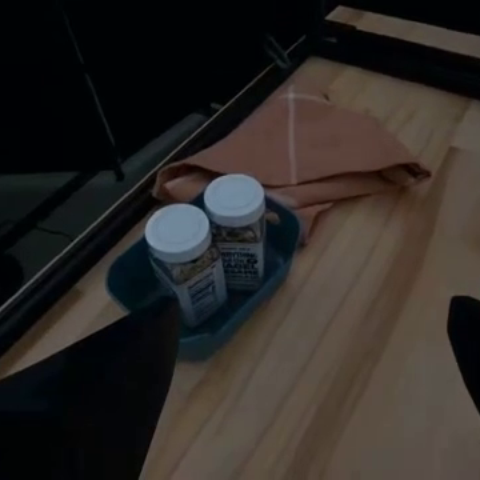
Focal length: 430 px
Operator: Is the lid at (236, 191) narrow enough to grasp if the fingers open to 0.1 m?
Robot: Yes
Operator: Going by the photo, to move the blue tray at (135, 288) to where the lid is, would you go right or left?
Robot: right
Operator: Up or down in the image: which way must the lid move to reach the blue tray at (135, 288)?
Robot: down
